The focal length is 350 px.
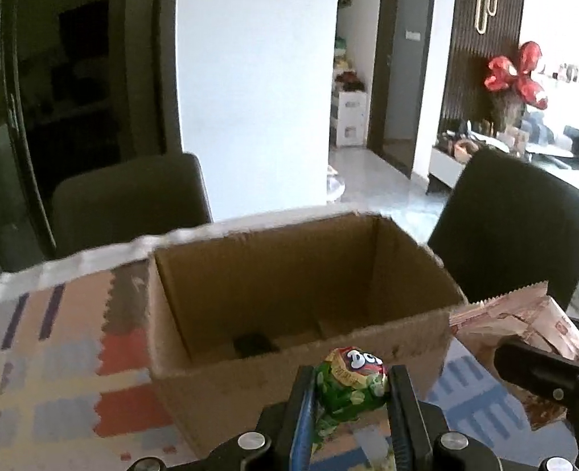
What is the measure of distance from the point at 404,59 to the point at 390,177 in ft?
3.99

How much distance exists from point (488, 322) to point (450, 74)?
8.363 ft

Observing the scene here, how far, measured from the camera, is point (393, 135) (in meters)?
3.40

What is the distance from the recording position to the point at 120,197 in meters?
0.70

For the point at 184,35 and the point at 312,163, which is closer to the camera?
the point at 184,35

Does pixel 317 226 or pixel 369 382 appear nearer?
pixel 369 382

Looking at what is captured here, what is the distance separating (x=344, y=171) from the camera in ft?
9.88

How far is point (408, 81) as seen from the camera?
294.8 cm

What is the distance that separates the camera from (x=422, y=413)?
8.1 centimetres

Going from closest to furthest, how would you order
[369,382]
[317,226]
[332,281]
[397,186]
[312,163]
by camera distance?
[369,382] → [317,226] → [332,281] → [312,163] → [397,186]

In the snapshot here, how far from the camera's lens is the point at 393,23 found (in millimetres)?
2933

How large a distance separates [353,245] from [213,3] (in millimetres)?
1165

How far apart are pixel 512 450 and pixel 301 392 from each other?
0.31 meters

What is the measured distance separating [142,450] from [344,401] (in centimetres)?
29.2

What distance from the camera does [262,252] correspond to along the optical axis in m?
0.33

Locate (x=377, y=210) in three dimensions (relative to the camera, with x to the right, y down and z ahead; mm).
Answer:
(594, -180, 2346)

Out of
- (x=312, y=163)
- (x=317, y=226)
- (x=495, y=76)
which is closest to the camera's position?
(x=317, y=226)

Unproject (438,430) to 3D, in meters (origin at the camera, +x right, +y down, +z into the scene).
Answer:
(0.036, 0.048, 0.072)

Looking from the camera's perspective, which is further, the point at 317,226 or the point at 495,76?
the point at 495,76

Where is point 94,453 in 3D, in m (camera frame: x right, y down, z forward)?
(-0.217, 0.209, 0.271)

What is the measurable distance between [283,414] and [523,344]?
0.344 ft

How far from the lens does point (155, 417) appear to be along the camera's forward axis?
31.4 cm

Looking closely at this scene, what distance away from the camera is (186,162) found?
2.404 feet
